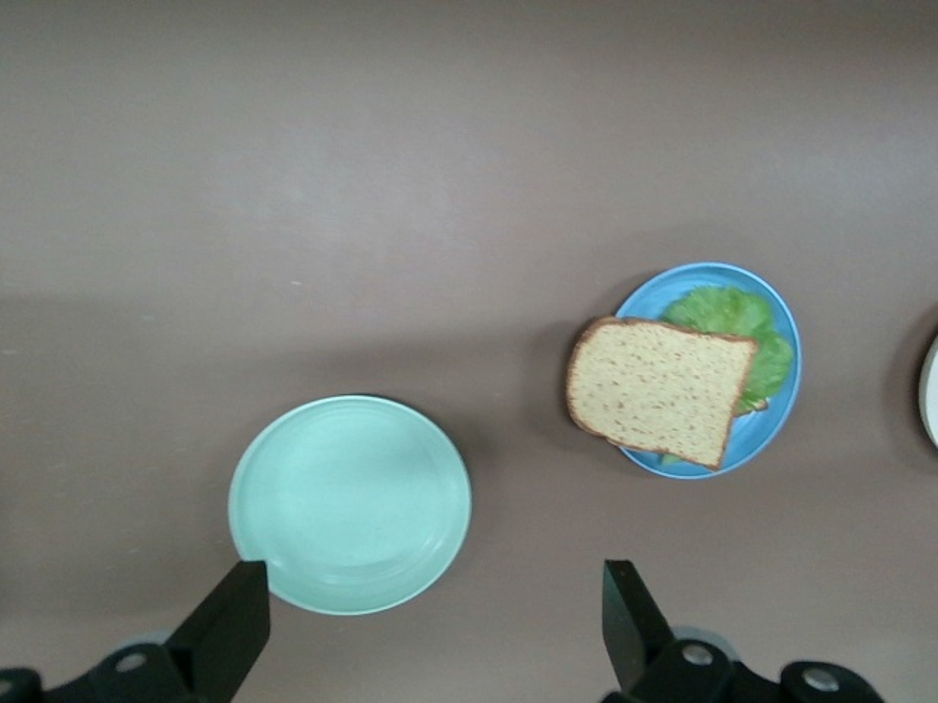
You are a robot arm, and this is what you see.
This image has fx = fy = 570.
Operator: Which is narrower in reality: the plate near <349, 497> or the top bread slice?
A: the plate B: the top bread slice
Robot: B
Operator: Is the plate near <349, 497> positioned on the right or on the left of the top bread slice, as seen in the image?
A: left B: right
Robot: A
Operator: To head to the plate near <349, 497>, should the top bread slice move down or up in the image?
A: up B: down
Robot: B
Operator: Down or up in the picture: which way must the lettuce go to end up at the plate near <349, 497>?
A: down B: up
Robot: A
